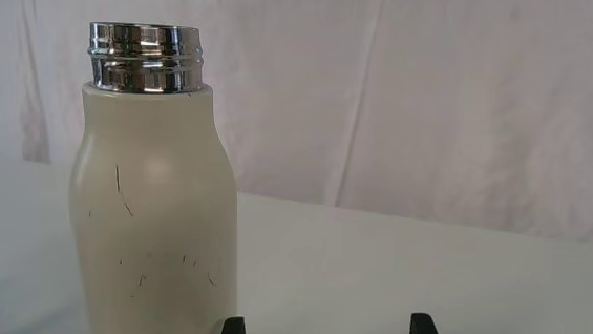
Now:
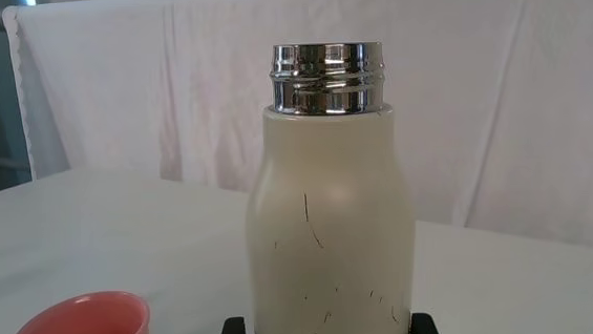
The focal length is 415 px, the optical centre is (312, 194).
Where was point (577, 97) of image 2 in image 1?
[426, 90]
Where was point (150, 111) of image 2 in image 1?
[8, 86]
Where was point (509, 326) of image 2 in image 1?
[358, 290]
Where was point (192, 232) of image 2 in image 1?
[56, 216]
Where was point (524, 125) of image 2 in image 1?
[384, 113]
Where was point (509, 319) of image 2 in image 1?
[358, 285]
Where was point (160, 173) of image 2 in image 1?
[22, 155]
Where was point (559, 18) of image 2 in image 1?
[411, 19]
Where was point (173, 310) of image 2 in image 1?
[26, 296]
